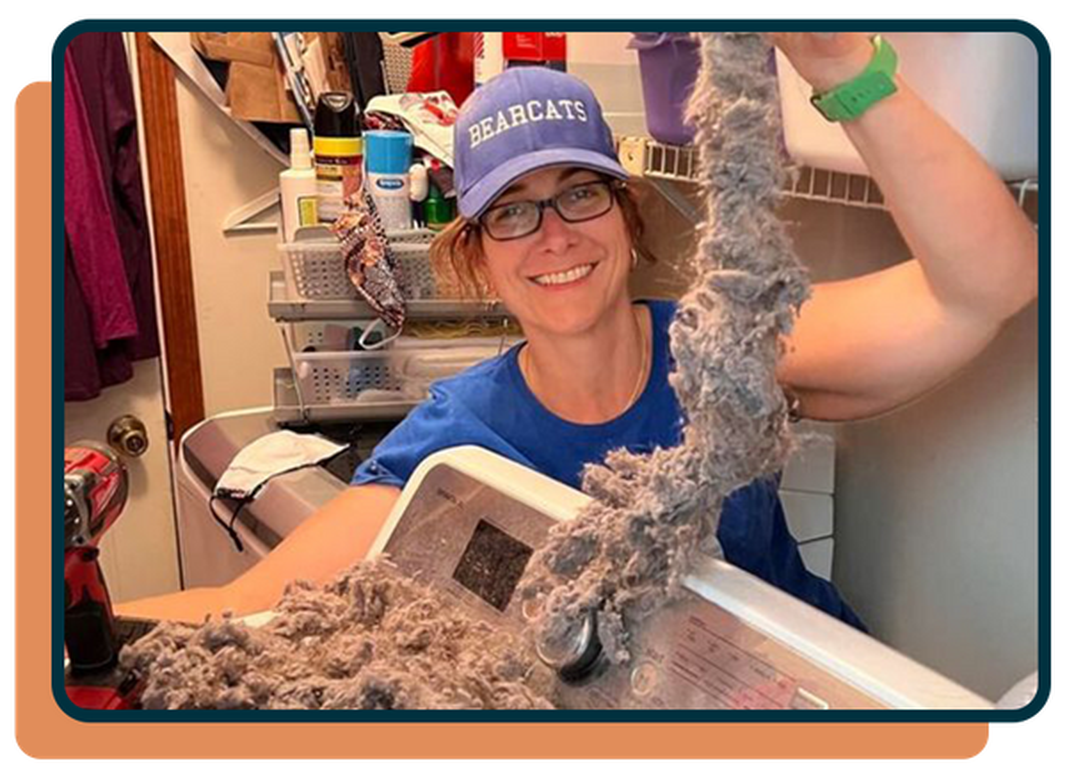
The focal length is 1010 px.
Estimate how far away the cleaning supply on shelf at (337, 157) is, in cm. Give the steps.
Opposite edges: (335, 91), (335, 222)
Actual size ≈ 18.2 cm
Size in the image = 222 − 91 = 131 px
Distance from the camera = focal length × actual size / size in the image = 1010 × 18.2 / 131 = 140.3 cm
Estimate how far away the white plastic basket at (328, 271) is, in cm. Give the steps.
Opposite edges: (285, 269), (431, 262)
Actual size ≈ 20.1 cm
Size in the image = √((431 − 285)² + (269 − 262)²) = 146 px
Distance from the camera = focal length × actual size / size in the image = 1010 × 20.1 / 146 = 139.0 cm
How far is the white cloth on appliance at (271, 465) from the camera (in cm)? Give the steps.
Opposite edges: (214, 493), (326, 438)
Actual size ≈ 16.0 cm
Size in the image = √((326 − 214)² + (493 − 438)²) = 125 px
Distance from the camera = focal length × actual size / size in the image = 1010 × 16.0 / 125 = 129.3 cm
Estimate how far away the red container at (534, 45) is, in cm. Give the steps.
Opposite edges: (502, 47), (566, 47)
Actual size ≈ 5.3 cm
Size in the image = 566 − 502 = 64 px
Distance from the camera = focal length × actual size / size in the image = 1010 × 5.3 / 64 = 83.6 cm
